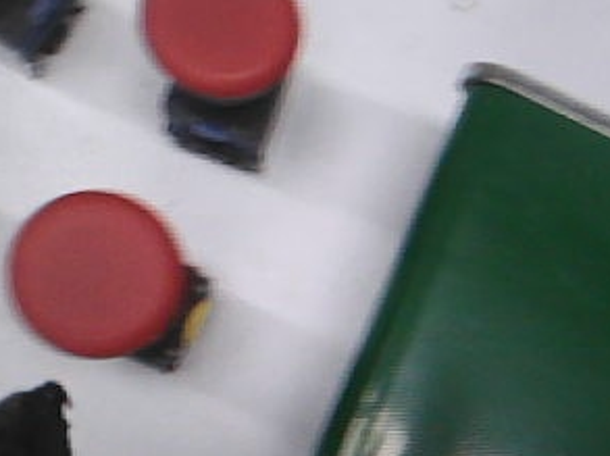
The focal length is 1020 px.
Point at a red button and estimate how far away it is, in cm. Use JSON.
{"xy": [221, 13], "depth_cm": 24.1}
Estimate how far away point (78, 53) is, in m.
0.31
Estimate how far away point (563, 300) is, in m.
0.24
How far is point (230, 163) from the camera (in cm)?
30.5
